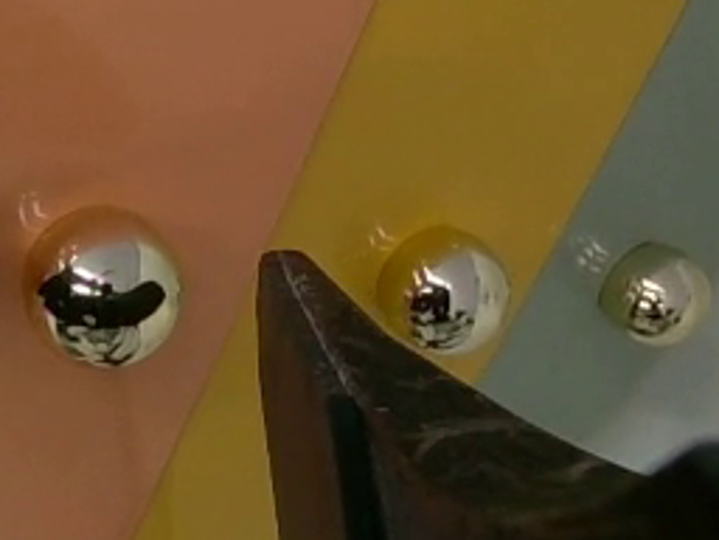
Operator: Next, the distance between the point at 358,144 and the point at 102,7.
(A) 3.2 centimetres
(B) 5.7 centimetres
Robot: (B) 5.7 centimetres
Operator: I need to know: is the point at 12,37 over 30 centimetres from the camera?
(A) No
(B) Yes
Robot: (A) No
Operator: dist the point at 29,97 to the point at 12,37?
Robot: 0.9 centimetres
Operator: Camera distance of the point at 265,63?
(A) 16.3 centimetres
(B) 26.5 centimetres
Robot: (A) 16.3 centimetres
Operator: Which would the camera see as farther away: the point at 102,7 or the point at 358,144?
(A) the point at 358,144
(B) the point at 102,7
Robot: (A) the point at 358,144
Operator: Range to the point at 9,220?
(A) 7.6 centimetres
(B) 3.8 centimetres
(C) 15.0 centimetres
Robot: (C) 15.0 centimetres
